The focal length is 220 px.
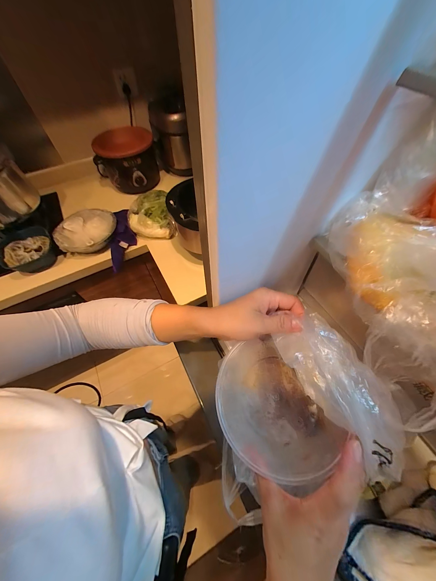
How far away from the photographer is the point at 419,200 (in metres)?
0.19

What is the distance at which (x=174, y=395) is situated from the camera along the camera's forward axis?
1.28m

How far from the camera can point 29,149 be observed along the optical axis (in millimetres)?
1177

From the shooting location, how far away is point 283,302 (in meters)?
0.25

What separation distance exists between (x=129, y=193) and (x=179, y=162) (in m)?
0.30

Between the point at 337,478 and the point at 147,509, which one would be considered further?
the point at 147,509

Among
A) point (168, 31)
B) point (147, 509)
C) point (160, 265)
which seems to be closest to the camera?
point (147, 509)

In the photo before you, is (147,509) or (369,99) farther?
(147,509)

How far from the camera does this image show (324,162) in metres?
0.17

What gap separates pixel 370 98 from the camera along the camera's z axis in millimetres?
137

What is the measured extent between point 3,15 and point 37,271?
677 mm

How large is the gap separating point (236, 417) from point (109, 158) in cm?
98.5

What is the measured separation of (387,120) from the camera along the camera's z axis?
155 mm

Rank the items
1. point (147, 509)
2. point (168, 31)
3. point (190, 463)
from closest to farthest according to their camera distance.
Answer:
point (147, 509) < point (168, 31) < point (190, 463)

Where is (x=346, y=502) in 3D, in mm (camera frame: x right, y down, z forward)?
(94, 155, 157)

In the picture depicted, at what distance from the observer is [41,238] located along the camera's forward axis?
739 millimetres

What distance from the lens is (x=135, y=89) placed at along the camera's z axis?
86.3 centimetres

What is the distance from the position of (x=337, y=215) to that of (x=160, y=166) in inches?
46.59

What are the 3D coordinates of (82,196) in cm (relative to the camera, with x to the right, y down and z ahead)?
(-63.6, -44.1, 101.0)

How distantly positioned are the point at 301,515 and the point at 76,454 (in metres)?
0.20

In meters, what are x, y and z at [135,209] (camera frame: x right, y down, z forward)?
(-0.313, -0.308, 0.821)

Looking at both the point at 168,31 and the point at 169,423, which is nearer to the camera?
the point at 168,31

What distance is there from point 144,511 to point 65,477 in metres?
0.20
